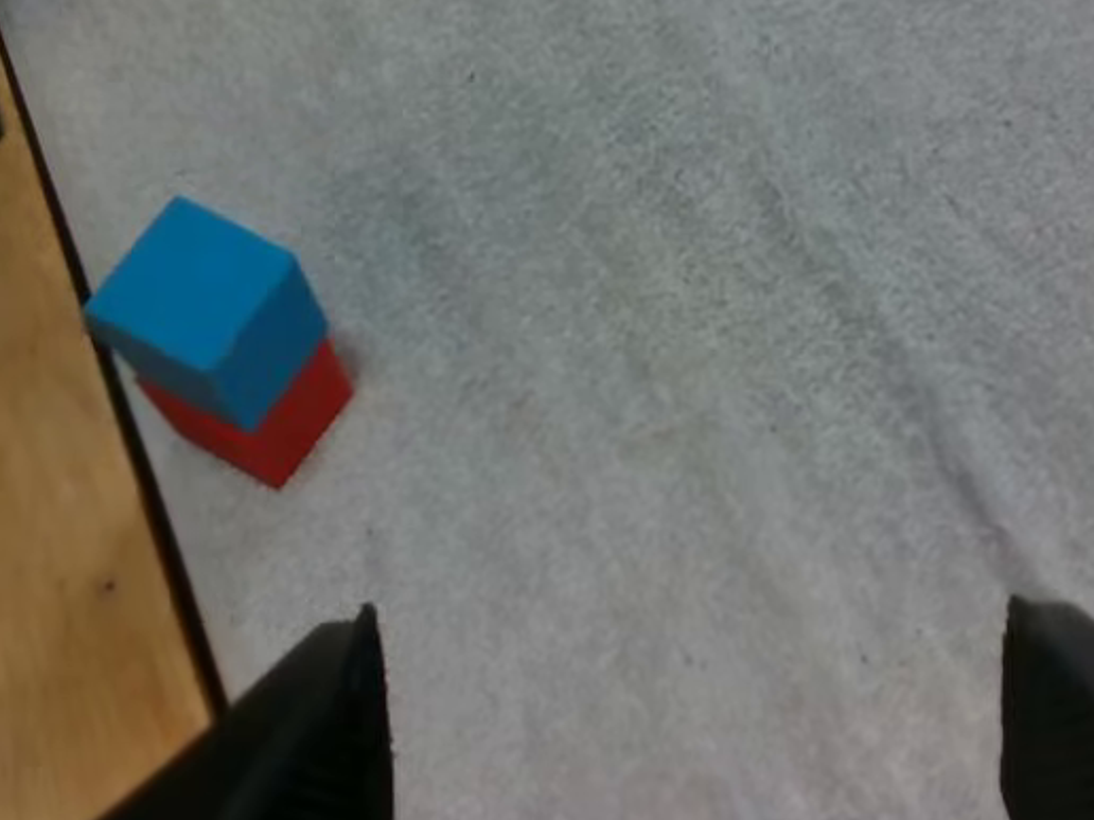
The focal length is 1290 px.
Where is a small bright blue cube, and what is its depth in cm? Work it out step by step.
Position in the image: (208, 308)
Edge pixels: (130, 250), (294, 374)
Span in pixels = sqrt((294 - 130)^2 + (374 - 250)^2) = 206 px
Actual span: about 5.3 cm
Depth = focal length * actual span / span in pixels = 1290 * 5.3 / 206 = 33.2 cm
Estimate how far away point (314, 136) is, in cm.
44.6
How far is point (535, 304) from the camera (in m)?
0.412
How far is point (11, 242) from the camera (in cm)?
43.3
